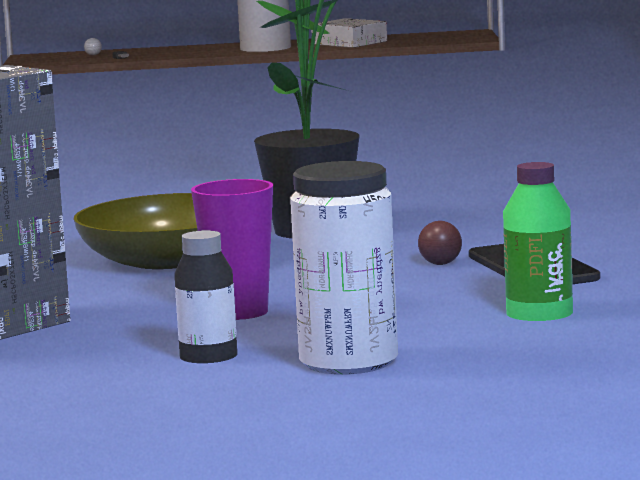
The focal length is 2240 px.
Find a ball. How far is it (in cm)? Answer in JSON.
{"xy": [439, 242], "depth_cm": 200.3}
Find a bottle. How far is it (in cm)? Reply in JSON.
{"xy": [537, 247], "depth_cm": 180.3}
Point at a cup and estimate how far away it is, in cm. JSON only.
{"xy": [240, 235], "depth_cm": 184.7}
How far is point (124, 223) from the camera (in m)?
2.15
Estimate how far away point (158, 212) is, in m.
2.17
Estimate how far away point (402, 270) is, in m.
2.01
